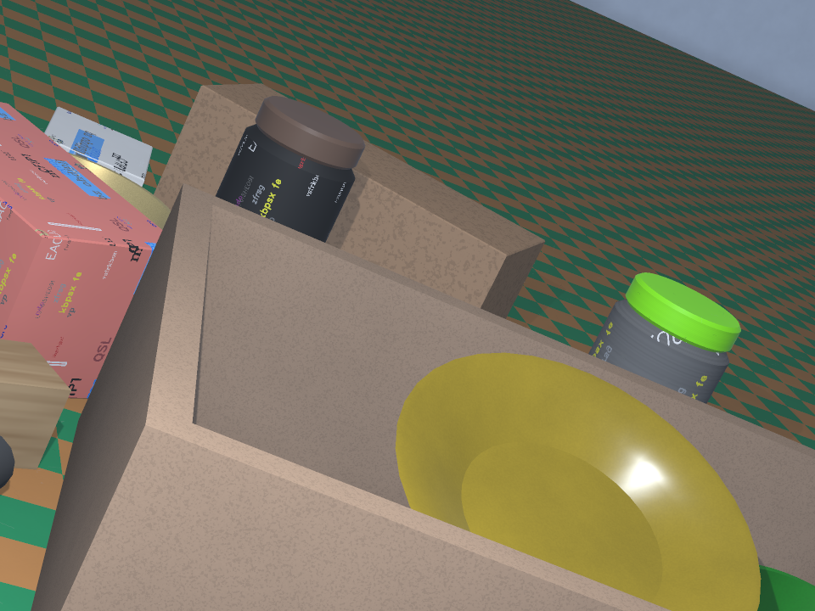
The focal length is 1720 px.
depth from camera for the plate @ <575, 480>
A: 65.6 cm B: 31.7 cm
A
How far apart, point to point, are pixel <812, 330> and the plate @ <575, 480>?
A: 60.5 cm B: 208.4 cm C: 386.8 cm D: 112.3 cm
D
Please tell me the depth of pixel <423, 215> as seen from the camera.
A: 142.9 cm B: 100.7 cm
B
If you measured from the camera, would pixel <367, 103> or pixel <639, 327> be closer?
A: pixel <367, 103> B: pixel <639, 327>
B
